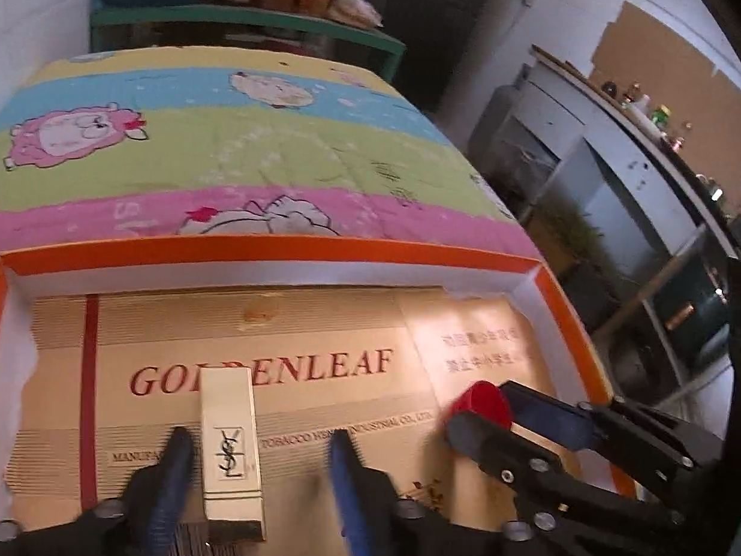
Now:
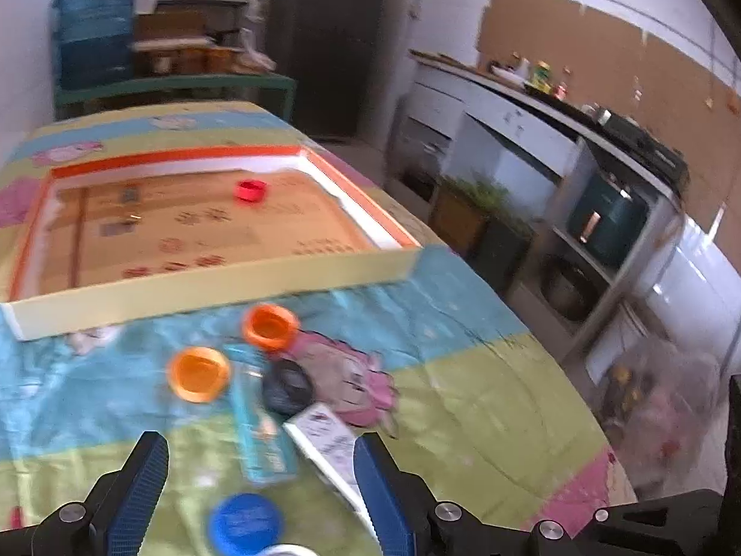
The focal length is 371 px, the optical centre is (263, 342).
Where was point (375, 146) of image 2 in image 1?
[458, 129]
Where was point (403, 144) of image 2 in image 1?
[499, 144]
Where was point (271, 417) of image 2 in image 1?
out of view
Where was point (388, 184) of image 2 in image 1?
hidden
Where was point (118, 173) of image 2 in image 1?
[176, 270]
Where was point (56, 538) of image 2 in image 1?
on the gripper
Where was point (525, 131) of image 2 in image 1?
[647, 188]
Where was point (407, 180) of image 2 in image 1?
[495, 184]
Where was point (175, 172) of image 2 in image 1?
[313, 280]
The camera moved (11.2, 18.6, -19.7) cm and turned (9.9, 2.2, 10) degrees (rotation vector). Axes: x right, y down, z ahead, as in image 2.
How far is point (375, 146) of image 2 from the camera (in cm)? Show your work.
In image 1: (458, 129)
Lens distortion: too large to triangulate
Depth by eye: about 220.8 cm
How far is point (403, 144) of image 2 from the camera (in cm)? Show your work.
In image 1: (499, 144)
Lens distortion: too large to triangulate
Depth by eye: about 146.9 cm
